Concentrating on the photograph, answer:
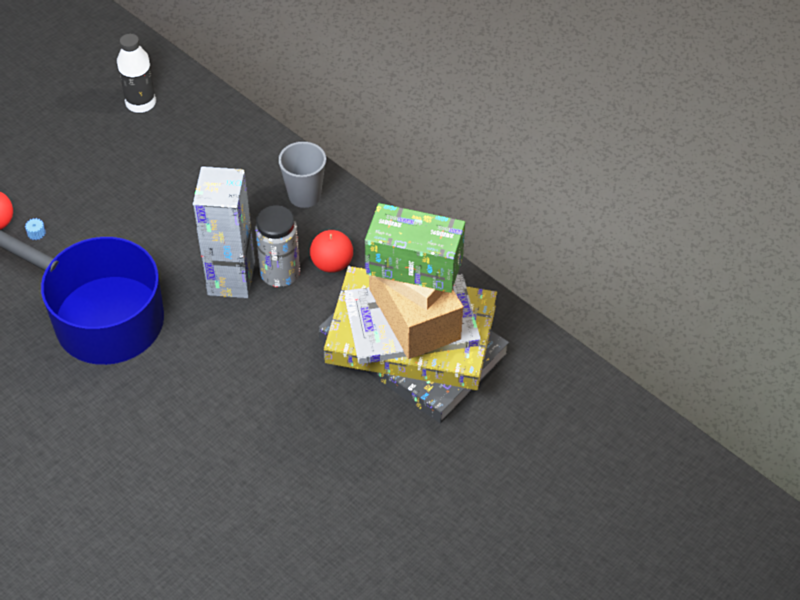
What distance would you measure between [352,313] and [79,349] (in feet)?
1.33

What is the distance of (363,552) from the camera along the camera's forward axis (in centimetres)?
201.6

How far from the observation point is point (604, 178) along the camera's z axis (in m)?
3.30

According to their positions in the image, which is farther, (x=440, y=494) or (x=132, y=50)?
(x=132, y=50)

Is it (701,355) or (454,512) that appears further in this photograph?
(701,355)

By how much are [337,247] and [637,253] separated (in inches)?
42.98

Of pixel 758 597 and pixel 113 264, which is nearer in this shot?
pixel 758 597

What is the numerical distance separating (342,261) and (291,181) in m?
0.16

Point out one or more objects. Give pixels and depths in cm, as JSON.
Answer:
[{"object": "box", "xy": [414, 247], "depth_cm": 198.9}, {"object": "gear", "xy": [35, 229], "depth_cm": 232.9}]

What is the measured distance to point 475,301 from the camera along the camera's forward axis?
219.1 centimetres

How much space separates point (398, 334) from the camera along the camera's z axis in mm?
2110

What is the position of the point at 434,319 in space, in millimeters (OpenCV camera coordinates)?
(48, 27, 2058)

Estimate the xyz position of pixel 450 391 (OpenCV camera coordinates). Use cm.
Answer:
(7.3, 13.2, 213.7)

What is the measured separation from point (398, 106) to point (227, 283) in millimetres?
1281

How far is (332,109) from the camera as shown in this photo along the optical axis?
3423 mm

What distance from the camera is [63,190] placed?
240.4cm

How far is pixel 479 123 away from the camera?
3.40 metres

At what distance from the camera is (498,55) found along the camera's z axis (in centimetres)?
353.3
